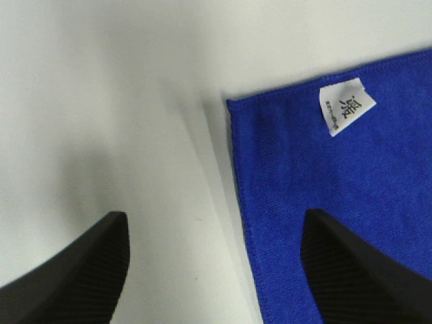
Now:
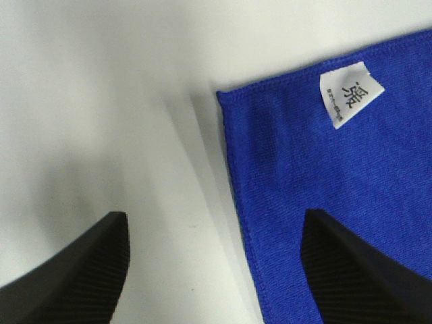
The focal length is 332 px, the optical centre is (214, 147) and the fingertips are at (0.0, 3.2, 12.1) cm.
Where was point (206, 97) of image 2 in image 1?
[217, 104]
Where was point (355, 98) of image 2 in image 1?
[350, 110]
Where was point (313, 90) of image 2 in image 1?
[313, 102]
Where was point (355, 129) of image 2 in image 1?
[351, 138]
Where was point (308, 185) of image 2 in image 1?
[306, 187]
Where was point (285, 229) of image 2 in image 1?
[283, 226]
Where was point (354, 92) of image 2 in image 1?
[349, 105]
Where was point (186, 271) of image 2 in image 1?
[191, 262]
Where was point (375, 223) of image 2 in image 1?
[368, 225]
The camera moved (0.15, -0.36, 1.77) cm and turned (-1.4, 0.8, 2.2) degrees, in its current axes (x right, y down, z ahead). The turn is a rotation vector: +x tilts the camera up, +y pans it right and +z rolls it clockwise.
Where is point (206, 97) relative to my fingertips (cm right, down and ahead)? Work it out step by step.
Match in image 1: (217, 104)
Lens distortion: small
With the camera's turn undone = (217, 104) rotated by (1.4, -0.8, -2.2) degrees = (211, 96)
Parallax in x = 211 − 206 = 5 px, too small to triangulate
Estimated depth ≈ 15.5 cm
Right of the camera = (x − centre x) × depth / focal length = (206 − 214) × 15.5 / 332 = -0.4 cm
Down from the camera = (y − centre y) × depth / focal length = (97 − 147) × 15.5 / 332 = -2.3 cm
Offset = (right, down, depth) − fingertips = (-0.4, -2.3, 15.5) − (0.0, 3.2, 12.1) = (-0.4, -5.5, 3.4) cm
Would the fingertips close on that exact spot? no
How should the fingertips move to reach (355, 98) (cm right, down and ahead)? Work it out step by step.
Match in image 1: (350, 110)
Lens distortion: small
With the camera's turn undone = (350, 110) rotated by (1.4, -0.8, -2.2) degrees = (343, 97)
Parallax in x = 343 − 355 = -12 px
Pixels from centre = 343 − 214 = 129 px
Depth = (focal length × move right − pixels from centre × move ahead) / parallax = (332 × 0.15 − 129 × 1.77) / (-12) = (49.8 − 228.33) / (-12) = -178.53 / (-12) = 14.9 cm
Right of the camera = (x − centre x) × depth / focal length = (355 − 214) × 14.9 / 332 = 6.3 cm
Down from the camera = (y − centre y) × depth / focal length = (98 − 147) × 14.9 / 332 = -2.2 cm
Offset = (right, down, depth) − fingertips = (6.3, -2.2, 14.9) − (0.0, 3.2, 12.1) = (6.3, -5.4, 2.8) cm
Would the fingertips close on that exact spot? no
